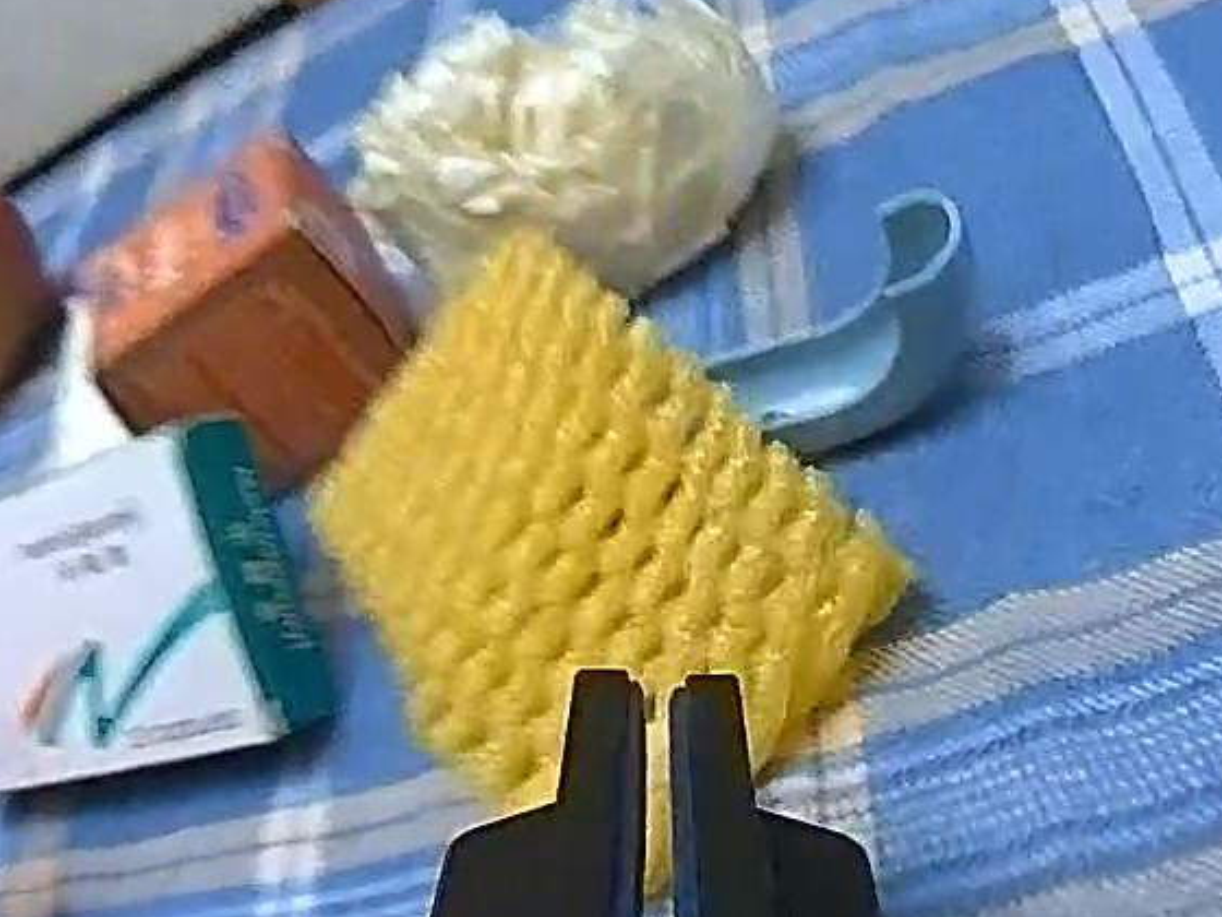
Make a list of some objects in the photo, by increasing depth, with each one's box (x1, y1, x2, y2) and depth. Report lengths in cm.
1. yellow textured sponge: [312, 231, 908, 808], 16.7 cm
2. blue plastic hook: [707, 190, 973, 456], 18.0 cm
3. orange cardboard box: [79, 133, 415, 491], 22.1 cm

